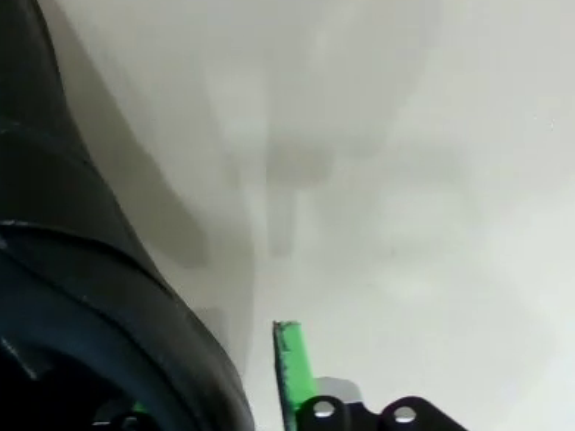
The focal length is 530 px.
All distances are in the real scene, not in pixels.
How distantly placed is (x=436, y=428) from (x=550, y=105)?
0.438ft

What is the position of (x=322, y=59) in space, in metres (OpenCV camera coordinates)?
(0.012, -0.050, 0.169)

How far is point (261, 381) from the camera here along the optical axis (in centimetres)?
20.6

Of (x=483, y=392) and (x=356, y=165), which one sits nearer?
(x=356, y=165)

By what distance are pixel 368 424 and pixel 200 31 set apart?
12.7 cm

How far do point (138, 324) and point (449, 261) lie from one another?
0.432 feet

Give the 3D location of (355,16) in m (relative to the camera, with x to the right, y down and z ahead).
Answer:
(0.023, -0.064, 0.165)

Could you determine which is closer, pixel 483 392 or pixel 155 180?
pixel 155 180

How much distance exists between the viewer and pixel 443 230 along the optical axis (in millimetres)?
190

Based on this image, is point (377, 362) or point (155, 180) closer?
point (155, 180)

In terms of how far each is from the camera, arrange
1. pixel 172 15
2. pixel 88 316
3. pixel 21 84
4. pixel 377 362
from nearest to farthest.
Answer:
pixel 88 316, pixel 21 84, pixel 172 15, pixel 377 362

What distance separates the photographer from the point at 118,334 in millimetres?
92

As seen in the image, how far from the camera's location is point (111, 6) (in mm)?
160

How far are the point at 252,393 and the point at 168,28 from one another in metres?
0.14

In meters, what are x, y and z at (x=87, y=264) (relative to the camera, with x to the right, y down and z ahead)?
(-0.037, 0.009, 0.094)

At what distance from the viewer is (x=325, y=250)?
0.622 ft

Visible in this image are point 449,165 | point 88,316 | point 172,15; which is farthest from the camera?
point 449,165

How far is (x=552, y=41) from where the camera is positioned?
17.0 centimetres

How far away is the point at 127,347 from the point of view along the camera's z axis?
0.302 feet

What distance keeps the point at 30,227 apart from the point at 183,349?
0.04 metres

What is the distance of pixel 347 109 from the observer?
0.573 ft

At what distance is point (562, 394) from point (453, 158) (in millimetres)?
131

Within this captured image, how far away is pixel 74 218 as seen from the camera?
3.84 inches
